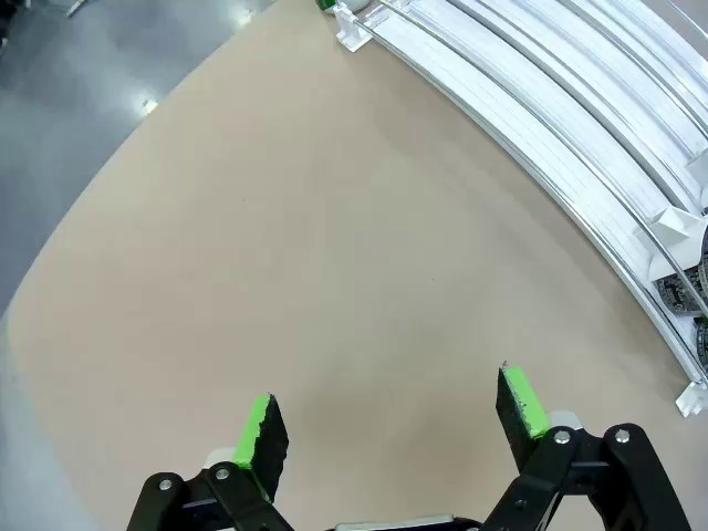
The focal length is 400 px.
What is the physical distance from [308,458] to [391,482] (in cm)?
5.8

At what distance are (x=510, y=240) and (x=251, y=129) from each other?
0.20m

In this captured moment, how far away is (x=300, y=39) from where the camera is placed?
0.938 ft

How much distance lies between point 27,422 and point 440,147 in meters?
0.49

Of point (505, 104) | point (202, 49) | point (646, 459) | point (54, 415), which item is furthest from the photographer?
point (202, 49)

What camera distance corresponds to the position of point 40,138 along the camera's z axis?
158.6cm

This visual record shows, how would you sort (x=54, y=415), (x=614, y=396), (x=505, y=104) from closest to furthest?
(x=614, y=396)
(x=505, y=104)
(x=54, y=415)

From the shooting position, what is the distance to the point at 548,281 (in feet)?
0.76

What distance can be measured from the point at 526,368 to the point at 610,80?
0.712 feet

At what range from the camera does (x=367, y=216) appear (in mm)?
259

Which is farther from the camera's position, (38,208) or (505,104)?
(38,208)

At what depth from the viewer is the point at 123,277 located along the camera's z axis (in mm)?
296

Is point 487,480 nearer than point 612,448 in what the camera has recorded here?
No

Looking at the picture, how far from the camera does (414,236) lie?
25.1 cm

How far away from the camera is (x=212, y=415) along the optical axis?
10.50 inches

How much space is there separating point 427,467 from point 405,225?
157mm

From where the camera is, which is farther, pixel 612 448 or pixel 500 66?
pixel 500 66

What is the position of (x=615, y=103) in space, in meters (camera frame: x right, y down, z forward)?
(0.188, -0.120, 0.226)

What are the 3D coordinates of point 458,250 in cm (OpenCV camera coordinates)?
(6.6, -1.3, 24.4)

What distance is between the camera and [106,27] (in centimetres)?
159.6

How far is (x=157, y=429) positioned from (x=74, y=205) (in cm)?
22.8

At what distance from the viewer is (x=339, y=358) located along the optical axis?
0.25 meters

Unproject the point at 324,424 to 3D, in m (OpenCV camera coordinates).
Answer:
(-0.019, 0.101, 0.250)
